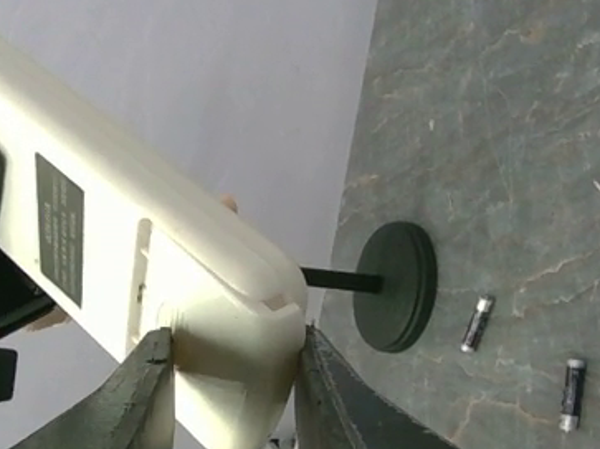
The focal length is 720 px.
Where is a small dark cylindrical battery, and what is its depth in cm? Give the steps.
Position in the image: (574, 382)
Opposite edges: (568, 432), (577, 358)
Apparent size = sqrt((577 - 568)^2 + (432 - 358)^2) = 75 px
True size: about 4.4 cm
Distance from the camera = focal length * true size / apparent size = 720 * 4.4 / 75 = 42.2 cm
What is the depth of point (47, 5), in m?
0.716
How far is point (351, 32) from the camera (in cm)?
81.9
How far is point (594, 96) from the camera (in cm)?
44.3
